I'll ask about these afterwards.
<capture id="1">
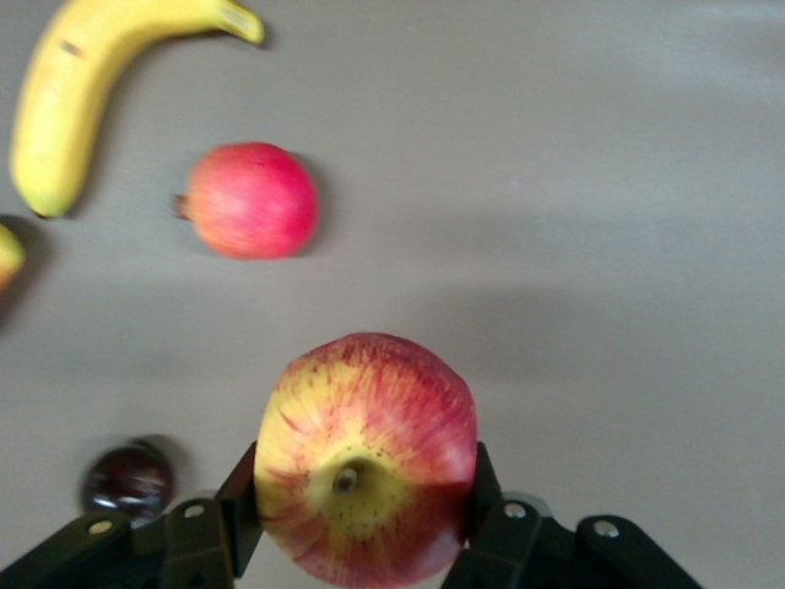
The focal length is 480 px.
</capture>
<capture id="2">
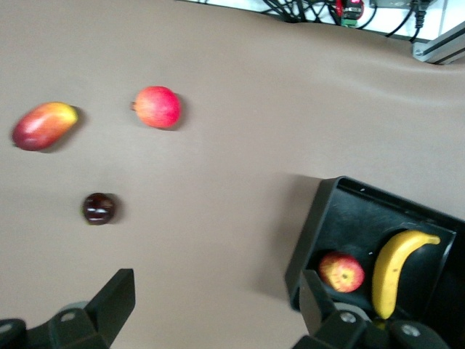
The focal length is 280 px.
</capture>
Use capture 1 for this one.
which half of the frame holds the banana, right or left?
left

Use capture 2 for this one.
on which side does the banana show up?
right

